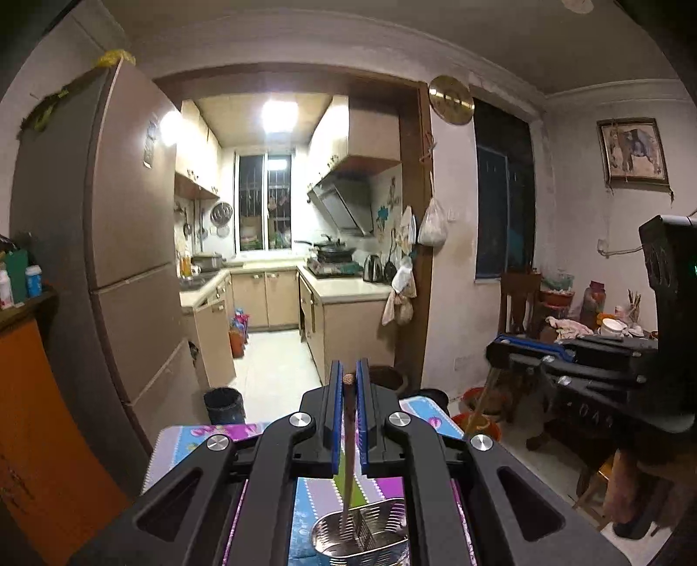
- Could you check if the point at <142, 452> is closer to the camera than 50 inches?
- yep
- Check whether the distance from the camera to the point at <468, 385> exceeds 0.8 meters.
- yep
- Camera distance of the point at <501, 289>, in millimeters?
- Estimated at 1685 millimeters.
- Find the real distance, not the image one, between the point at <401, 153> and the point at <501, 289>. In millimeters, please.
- I'd say 1153 millimeters.
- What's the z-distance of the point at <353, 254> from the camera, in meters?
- About 2.340 meters.
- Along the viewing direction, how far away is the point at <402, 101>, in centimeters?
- I'd say 135.6 centimeters.
